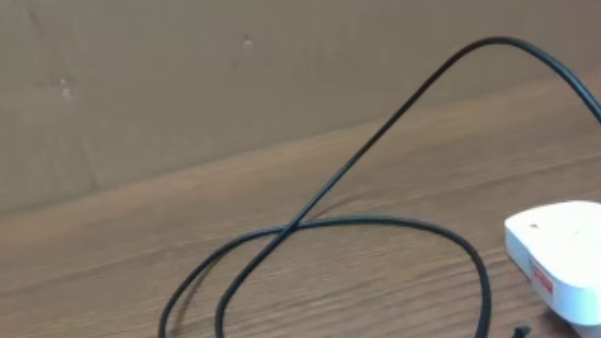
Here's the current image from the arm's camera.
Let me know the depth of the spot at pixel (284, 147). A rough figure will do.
About 62 centimetres.

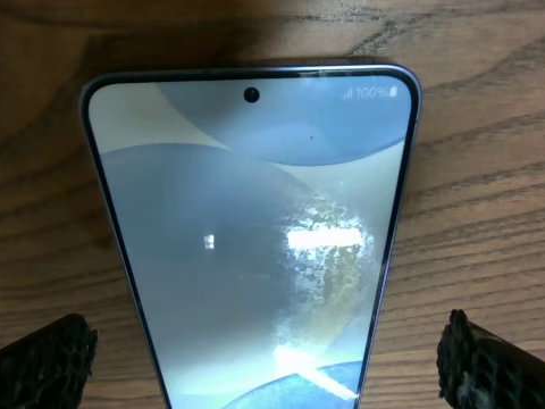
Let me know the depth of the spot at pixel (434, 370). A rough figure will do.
About 15 centimetres.

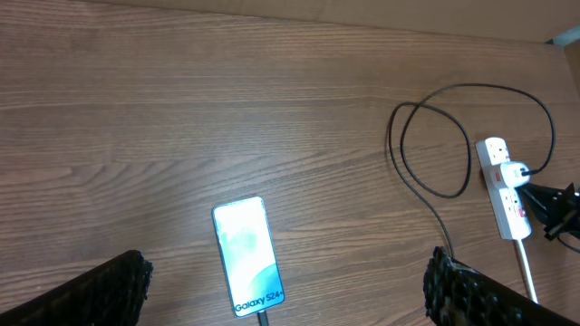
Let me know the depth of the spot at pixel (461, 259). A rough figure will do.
About 55 centimetres.

